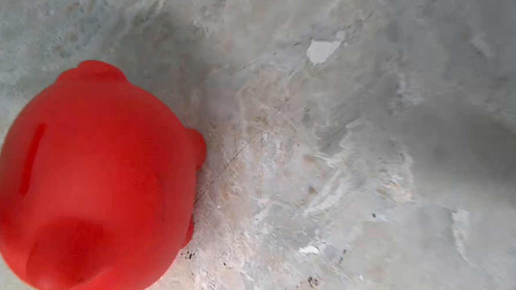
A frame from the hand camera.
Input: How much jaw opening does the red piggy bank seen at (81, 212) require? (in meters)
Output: 0.100
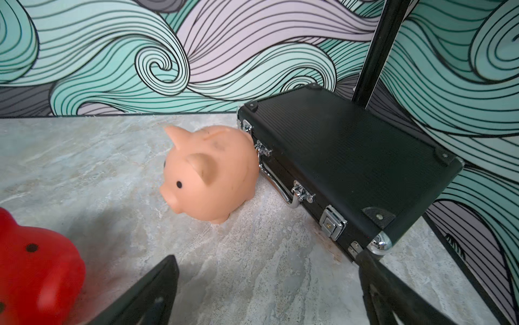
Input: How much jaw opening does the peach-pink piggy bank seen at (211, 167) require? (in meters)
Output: 0.109
